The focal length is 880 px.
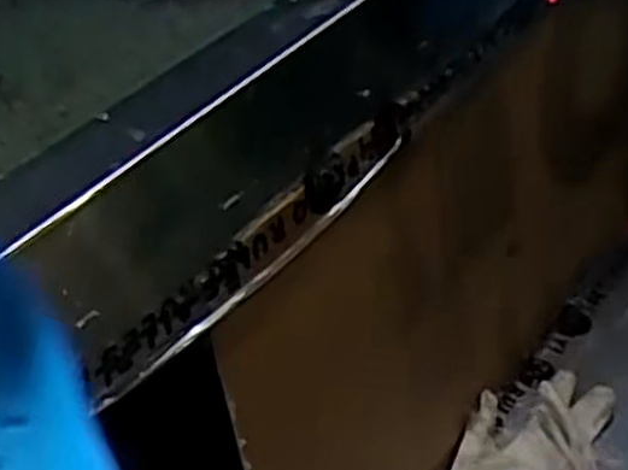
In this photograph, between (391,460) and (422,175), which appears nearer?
(422,175)

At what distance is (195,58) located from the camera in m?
0.398

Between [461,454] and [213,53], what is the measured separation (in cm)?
43.3

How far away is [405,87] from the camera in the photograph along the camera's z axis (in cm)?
50.7

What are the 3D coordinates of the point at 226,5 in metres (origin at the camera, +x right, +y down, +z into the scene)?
(-0.045, -0.118, 0.452)

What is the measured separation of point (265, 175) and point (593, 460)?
1.345 feet

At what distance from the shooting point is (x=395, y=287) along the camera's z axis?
1.946 feet

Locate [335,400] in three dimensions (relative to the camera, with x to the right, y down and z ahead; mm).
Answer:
(14, 108, 572)

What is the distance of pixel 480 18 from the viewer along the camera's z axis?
564mm

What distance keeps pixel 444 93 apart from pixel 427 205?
0.082 metres

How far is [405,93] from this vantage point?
1.665ft

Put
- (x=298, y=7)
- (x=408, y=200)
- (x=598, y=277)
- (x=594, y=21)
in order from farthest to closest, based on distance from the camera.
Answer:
(x=598, y=277)
(x=594, y=21)
(x=408, y=200)
(x=298, y=7)

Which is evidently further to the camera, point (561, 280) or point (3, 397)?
point (561, 280)

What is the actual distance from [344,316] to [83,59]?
221 mm

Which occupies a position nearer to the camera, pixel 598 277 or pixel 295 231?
pixel 295 231

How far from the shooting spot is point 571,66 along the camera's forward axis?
2.616ft

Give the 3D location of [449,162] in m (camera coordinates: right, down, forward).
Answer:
(0.089, -0.048, 0.587)

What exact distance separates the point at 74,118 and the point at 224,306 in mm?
113

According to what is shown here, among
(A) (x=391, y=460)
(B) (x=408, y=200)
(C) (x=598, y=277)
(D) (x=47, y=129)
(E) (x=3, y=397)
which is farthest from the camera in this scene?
(C) (x=598, y=277)

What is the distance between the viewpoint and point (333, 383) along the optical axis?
1.851ft

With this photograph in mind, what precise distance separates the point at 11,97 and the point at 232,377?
0.177 meters

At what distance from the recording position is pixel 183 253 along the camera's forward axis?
1.296 ft

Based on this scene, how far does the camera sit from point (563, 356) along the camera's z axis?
794 mm
